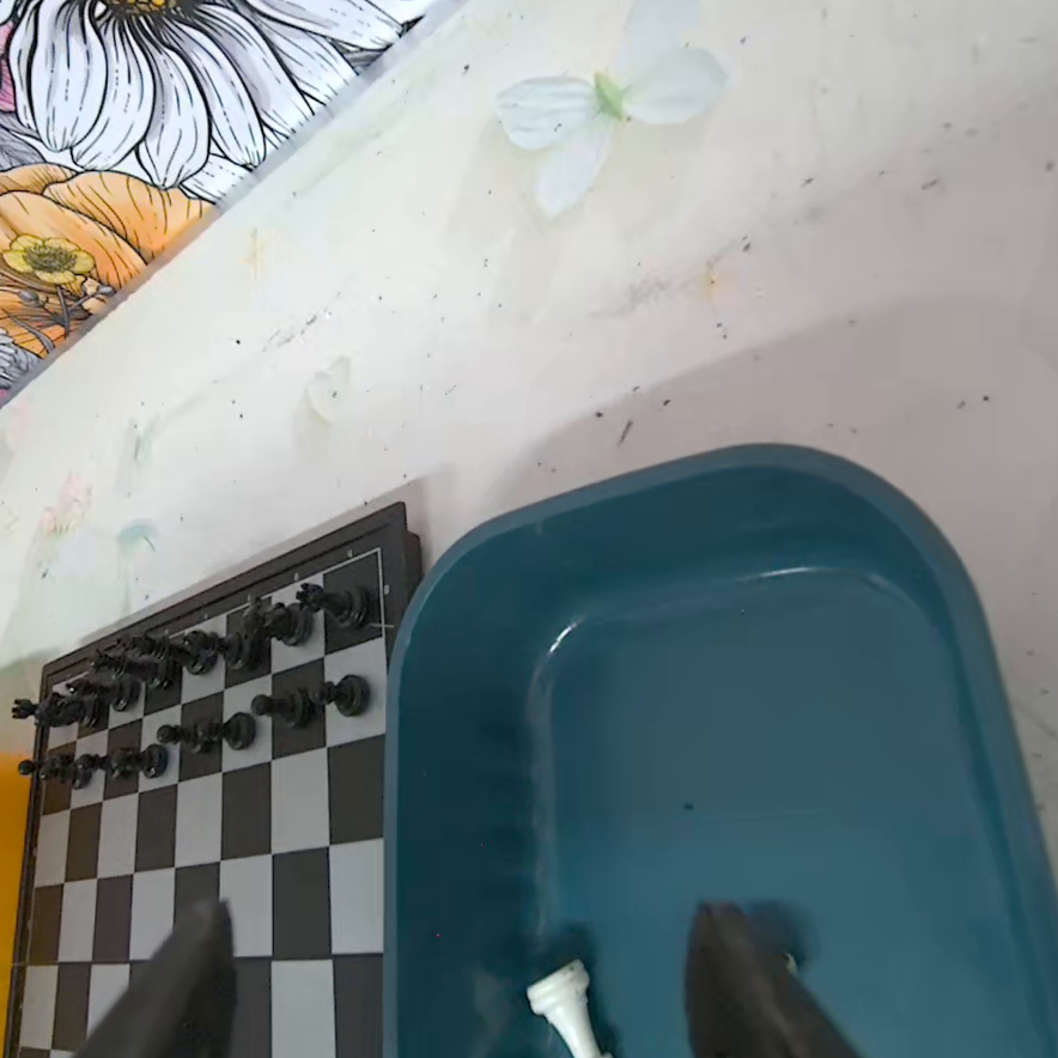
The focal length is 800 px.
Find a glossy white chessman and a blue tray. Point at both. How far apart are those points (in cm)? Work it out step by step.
Glossy white chessman: at (557, 997), depth ≈ 24.7 cm
Blue tray: at (700, 703), depth ≈ 25.5 cm
Gap in the image plane ≈ 9.5 cm
Depth gap = 25.5 - 24.7 = 0.8 cm
Straight-line distance = sqrt(gap in the image plane^2 + depth gap^2) = sqrt(9.5^2 + 0.8^2) = 9.5 cm
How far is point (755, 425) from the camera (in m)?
0.270
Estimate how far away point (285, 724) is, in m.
0.357
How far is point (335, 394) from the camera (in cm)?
42.3
